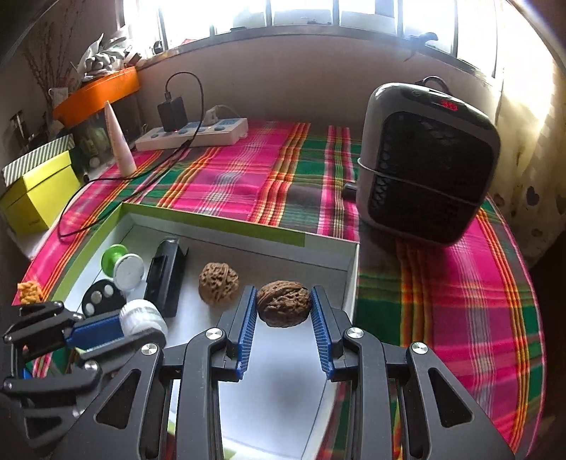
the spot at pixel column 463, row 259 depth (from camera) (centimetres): 16.1
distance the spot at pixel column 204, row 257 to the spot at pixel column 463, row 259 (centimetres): 24.8
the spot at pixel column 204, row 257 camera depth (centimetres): 17.8
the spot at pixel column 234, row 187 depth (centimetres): 24.4
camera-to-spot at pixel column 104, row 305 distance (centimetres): 12.7
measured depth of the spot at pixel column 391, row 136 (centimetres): 12.5
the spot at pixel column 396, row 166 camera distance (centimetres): 13.6
